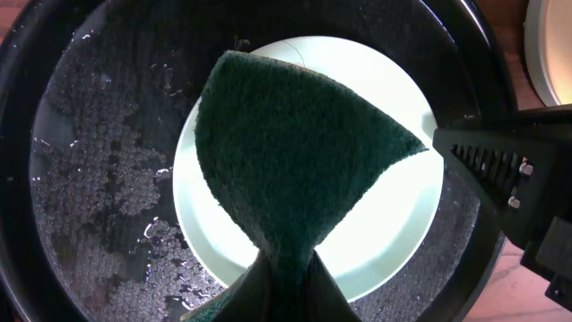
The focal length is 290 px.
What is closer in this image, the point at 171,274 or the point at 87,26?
the point at 87,26

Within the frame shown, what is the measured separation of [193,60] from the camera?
0.18m

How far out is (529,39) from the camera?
0.738 feet

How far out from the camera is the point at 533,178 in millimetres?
129

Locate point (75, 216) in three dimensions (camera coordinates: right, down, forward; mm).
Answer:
(-134, 35, 184)

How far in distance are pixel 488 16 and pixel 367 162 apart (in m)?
0.23

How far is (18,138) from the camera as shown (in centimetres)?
16.7

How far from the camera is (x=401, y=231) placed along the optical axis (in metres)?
0.23

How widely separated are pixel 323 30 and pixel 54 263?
0.23 m

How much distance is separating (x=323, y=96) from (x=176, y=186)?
0.445 feet

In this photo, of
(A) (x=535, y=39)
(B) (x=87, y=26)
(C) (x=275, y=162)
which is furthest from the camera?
(A) (x=535, y=39)

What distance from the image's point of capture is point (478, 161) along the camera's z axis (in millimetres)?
162

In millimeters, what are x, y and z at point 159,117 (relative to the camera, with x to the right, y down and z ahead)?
(-81, -27, 185)

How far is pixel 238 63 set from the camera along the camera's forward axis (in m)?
0.09

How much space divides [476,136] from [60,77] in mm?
238

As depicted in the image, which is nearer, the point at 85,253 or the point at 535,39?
the point at 85,253

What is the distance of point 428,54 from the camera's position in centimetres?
21.6

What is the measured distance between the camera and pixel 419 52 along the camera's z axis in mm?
214

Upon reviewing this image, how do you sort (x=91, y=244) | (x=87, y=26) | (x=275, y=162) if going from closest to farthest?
1. (x=275, y=162)
2. (x=87, y=26)
3. (x=91, y=244)

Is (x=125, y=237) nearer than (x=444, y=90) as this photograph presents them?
Yes

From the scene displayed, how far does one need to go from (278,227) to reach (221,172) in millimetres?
22

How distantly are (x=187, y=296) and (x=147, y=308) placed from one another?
2.8 centimetres

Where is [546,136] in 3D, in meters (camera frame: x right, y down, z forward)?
(0.110, -0.010, 0.121)
